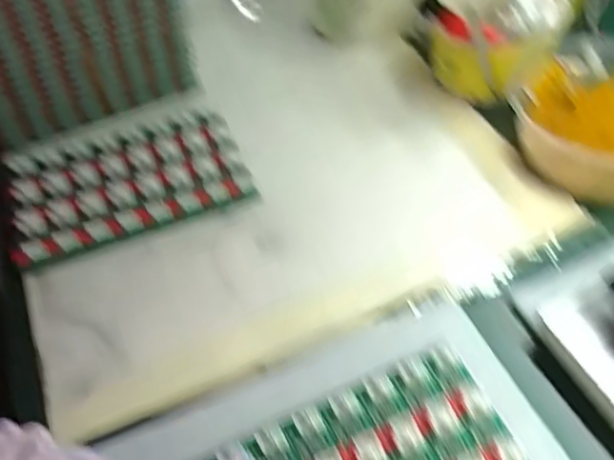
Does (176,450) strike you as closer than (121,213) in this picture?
Yes

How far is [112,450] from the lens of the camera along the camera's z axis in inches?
14.15

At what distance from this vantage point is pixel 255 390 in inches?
14.61

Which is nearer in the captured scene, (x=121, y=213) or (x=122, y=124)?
(x=121, y=213)

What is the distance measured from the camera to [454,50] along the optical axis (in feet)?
1.625

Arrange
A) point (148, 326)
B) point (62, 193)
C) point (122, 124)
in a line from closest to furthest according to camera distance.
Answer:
point (148, 326) → point (62, 193) → point (122, 124)

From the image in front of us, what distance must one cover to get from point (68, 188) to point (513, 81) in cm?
34.6

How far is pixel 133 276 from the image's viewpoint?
1.410ft

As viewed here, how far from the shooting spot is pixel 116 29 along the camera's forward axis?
46.1cm

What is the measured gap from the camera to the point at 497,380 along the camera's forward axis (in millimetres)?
352

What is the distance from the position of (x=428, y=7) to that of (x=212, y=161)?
205 millimetres

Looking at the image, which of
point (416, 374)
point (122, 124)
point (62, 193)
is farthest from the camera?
point (122, 124)

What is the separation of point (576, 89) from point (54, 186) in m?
0.414

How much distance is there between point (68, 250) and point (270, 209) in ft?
0.482

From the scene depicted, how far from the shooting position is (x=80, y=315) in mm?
423

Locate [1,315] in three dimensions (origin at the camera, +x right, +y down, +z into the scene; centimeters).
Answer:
(-36.0, 10.1, 74.1)

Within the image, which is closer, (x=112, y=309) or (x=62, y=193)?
(x=112, y=309)

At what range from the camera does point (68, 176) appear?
0.471 metres

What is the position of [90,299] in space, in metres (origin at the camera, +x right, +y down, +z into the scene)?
(-0.148, 0.047, 0.427)

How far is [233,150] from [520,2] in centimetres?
28.5

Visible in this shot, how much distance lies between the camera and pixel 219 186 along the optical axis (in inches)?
18.53

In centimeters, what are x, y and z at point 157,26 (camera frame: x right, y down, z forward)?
(-11.2, -15.3, 46.0)
